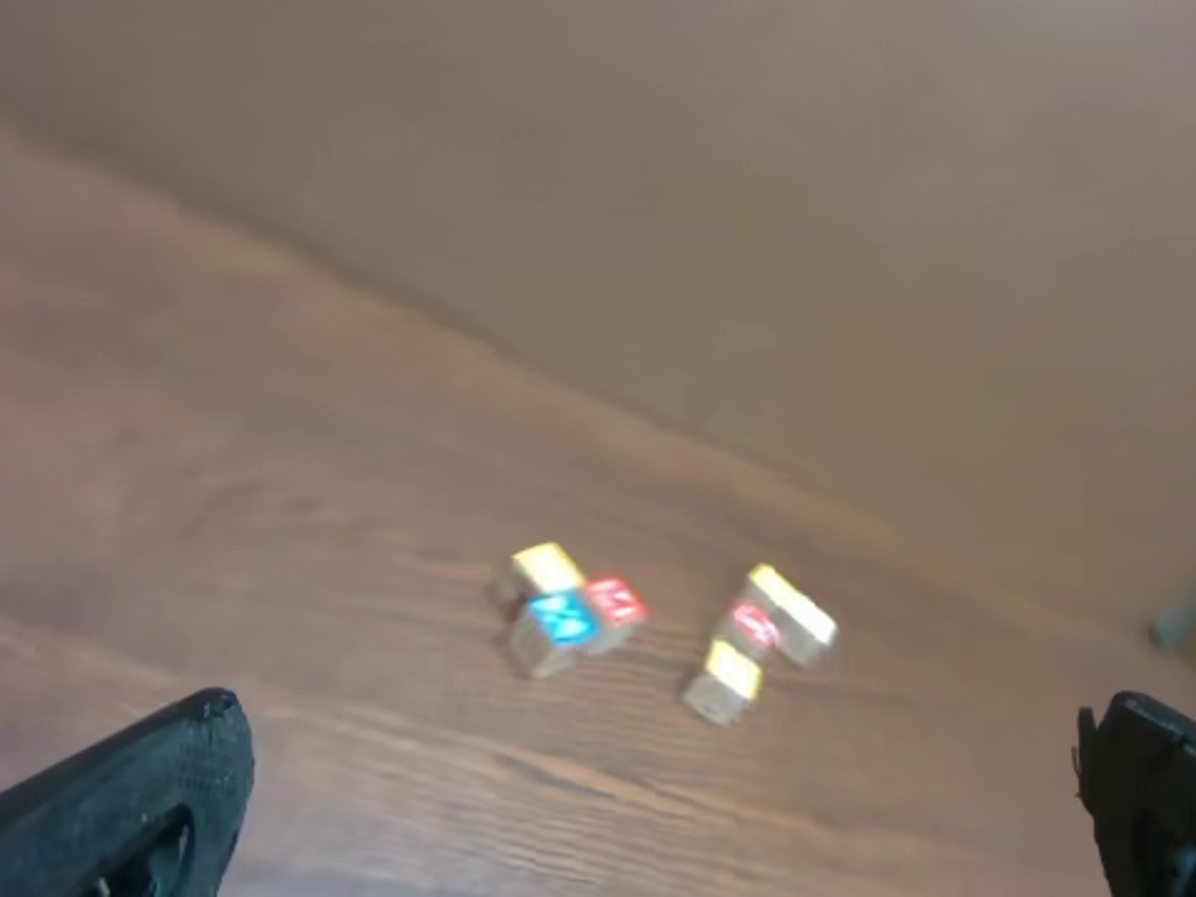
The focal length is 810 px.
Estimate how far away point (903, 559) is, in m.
0.790
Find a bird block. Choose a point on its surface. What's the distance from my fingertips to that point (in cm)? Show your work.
Where the fingertips would meet: pixel (650, 737), depth: about 9.5 cm
Bird block: pixel (718, 696), depth: about 46.3 cm
Ahead = object depth - fingertip depth = 46.3 - 9.5 = 36.8 cm
Right of the fingertips: about 3.5 cm
Down from the fingertips: about 10.7 cm
Distance = sqrt(ahead^2 + right^2 + down^2) = sqrt(36.8^2 + 3.5^2 + 10.7^2) = 38.5 cm
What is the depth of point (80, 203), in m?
0.513
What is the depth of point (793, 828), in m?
0.441
